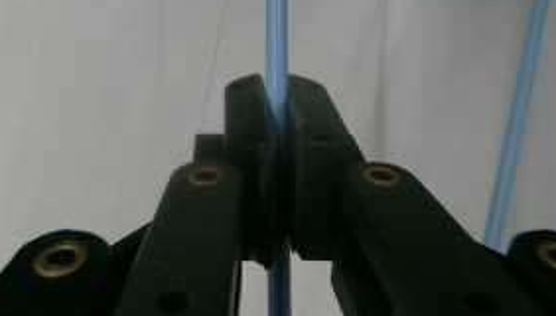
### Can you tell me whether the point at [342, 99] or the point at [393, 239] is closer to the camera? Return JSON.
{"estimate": "point at [393, 239]"}

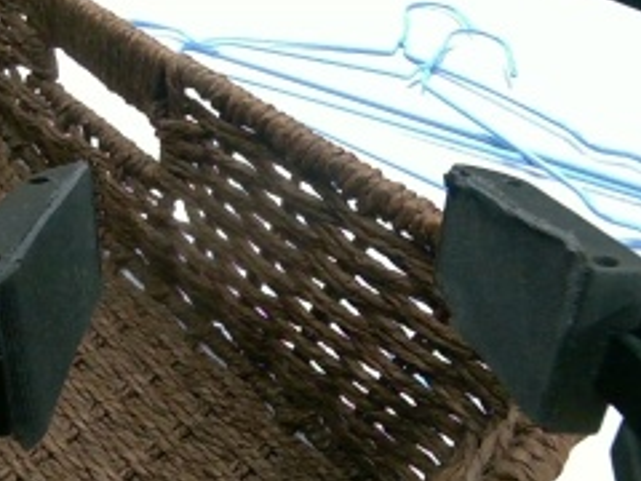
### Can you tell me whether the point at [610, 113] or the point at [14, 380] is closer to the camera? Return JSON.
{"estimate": "point at [14, 380]"}

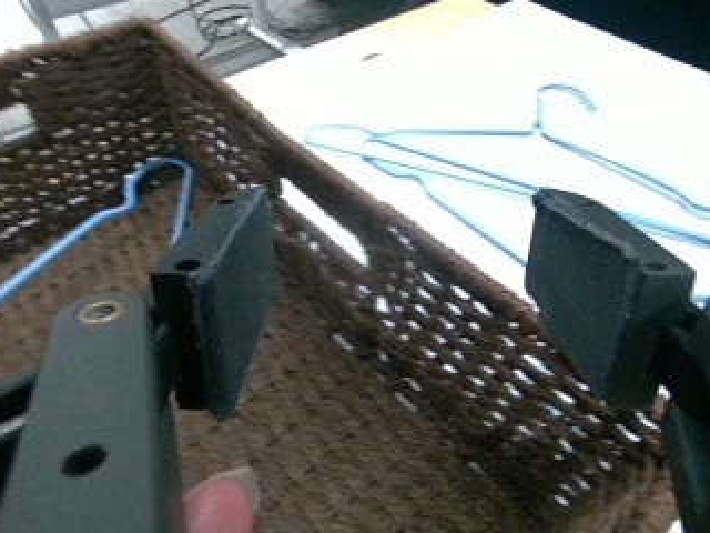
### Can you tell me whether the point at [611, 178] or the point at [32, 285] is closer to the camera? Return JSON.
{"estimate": "point at [32, 285]"}

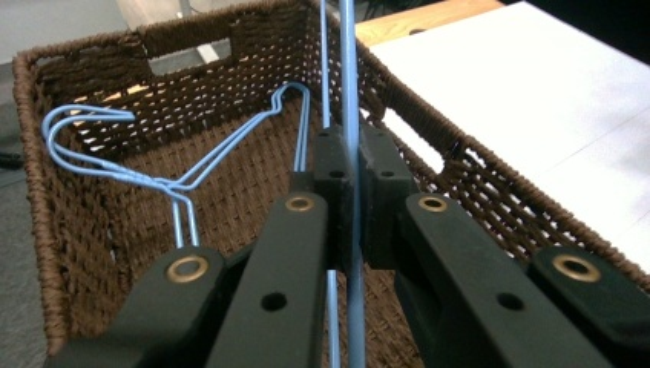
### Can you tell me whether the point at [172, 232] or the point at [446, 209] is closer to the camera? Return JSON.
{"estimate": "point at [446, 209]"}

